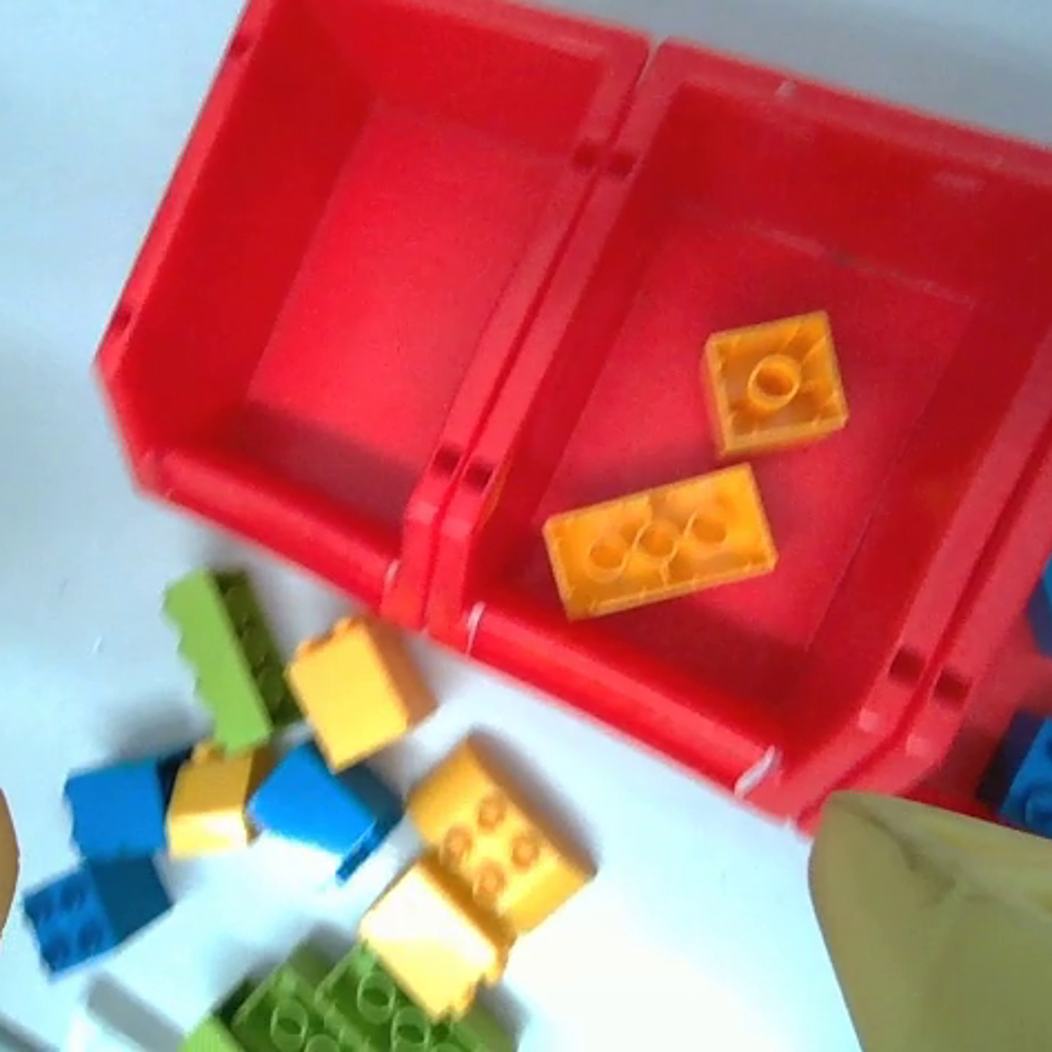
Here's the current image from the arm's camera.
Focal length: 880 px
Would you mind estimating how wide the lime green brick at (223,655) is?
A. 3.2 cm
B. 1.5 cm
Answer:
A. 3.2 cm
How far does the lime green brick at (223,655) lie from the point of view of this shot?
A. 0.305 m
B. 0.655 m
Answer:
A. 0.305 m
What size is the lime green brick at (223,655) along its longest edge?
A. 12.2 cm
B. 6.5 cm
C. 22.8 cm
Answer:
B. 6.5 cm
